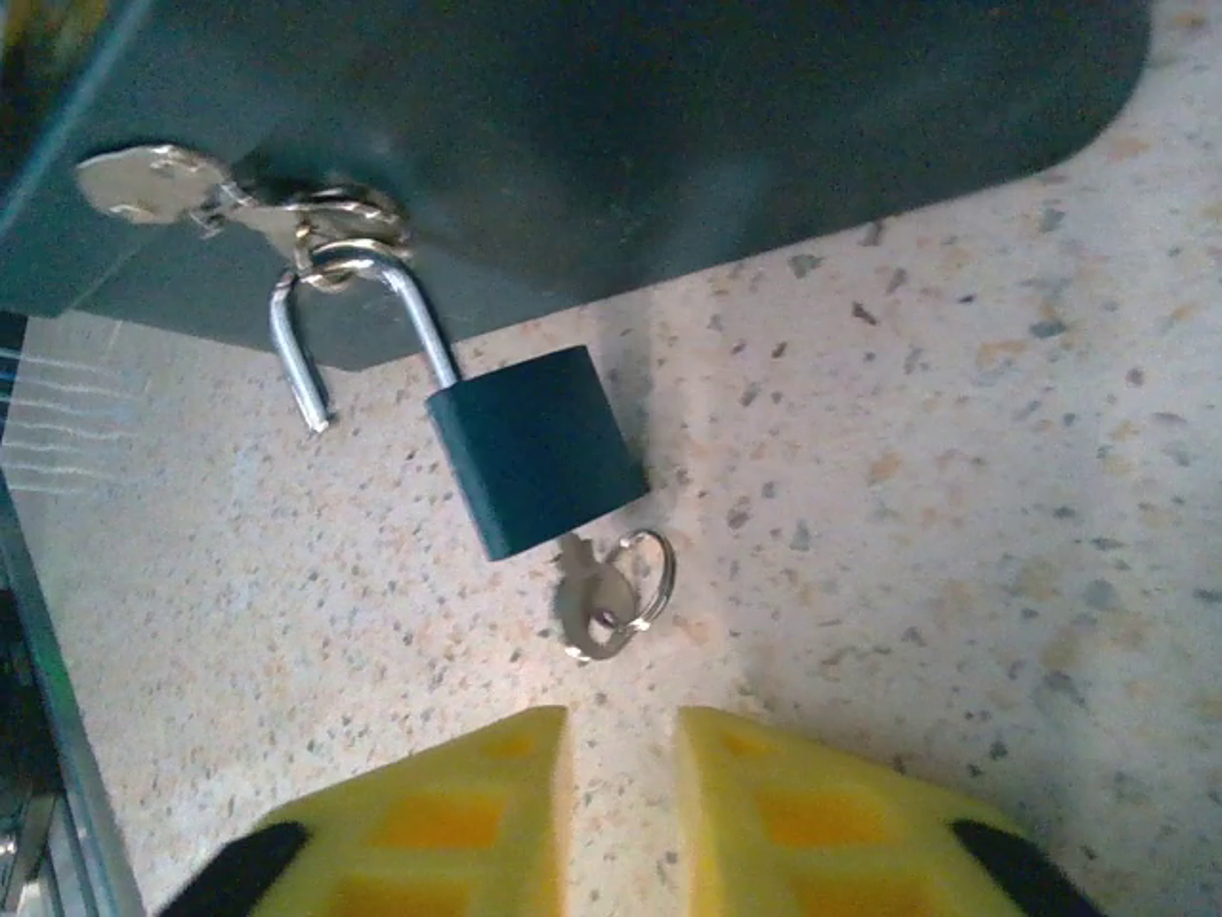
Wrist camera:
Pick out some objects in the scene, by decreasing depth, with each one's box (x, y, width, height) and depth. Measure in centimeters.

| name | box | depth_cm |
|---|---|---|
| silver key | [554, 529, 122, 132] | 11.5 |
| metal key ring | [603, 529, 75, 103] | 10.8 |
| dark green padlock | [271, 241, 376, 319] | 10.1 |
| silver key | [76, 143, 157, 82] | 8.6 |

